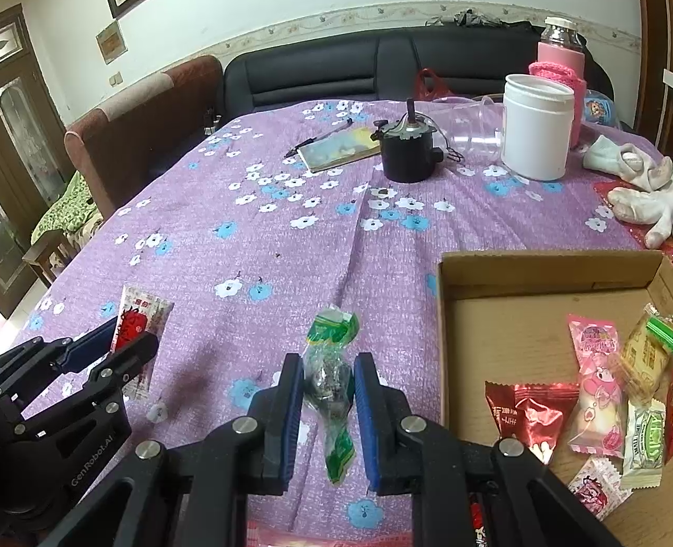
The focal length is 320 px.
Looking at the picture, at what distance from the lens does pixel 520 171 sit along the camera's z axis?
0.309m

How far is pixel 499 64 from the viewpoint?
0.979 metres

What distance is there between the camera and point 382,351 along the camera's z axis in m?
0.203

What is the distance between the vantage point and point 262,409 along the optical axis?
0.088 metres

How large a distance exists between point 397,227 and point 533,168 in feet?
0.602

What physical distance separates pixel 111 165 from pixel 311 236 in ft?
4.186

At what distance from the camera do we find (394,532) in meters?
0.122

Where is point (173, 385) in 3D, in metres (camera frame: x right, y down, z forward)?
(-0.122, 0.083, 0.208)

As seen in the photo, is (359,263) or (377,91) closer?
(359,263)

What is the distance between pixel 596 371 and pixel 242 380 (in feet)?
0.737

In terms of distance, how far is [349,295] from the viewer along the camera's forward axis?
0.238m

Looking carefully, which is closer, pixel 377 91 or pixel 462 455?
pixel 462 455

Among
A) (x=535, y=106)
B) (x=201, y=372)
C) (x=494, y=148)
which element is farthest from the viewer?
(x=494, y=148)

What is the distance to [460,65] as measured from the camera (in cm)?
103.5

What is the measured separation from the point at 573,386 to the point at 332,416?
12.2 centimetres

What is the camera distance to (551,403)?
0.402 ft

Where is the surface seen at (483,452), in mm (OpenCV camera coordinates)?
(40, 48, 71)
